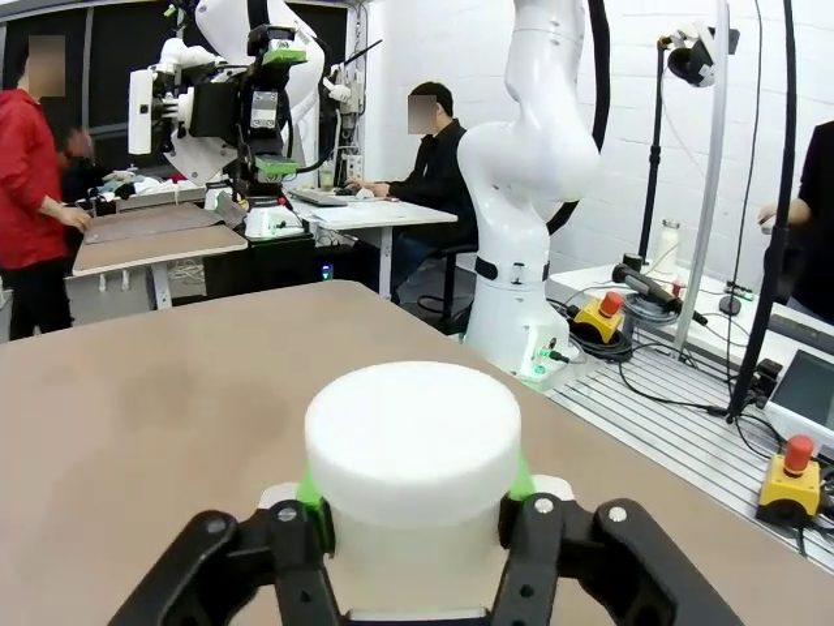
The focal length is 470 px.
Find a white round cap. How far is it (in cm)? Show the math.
Location: (415, 442)
Opposite edges: (306, 452), (518, 438)
Size in pixels = sqrt((518 - 306)^2 + (452 - 438)^2) = 212 px
Physical size ≈ 5.0 cm
Depth = focal length * physical size / size in pixels = 470 * 5.0 / 212 = 11.1 cm
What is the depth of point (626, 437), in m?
0.608
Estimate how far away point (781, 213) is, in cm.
46.1
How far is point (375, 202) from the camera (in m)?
2.214
